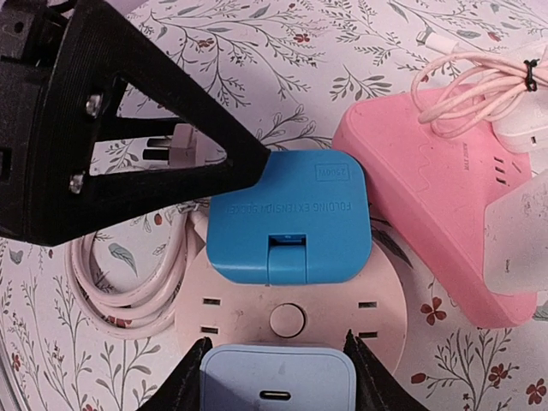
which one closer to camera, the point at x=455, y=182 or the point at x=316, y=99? the point at x=455, y=182
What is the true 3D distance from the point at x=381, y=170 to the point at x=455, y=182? about 3.6 centimetres
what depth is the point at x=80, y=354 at about 14.4 centimetres
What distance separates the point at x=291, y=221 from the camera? about 11.2 centimetres
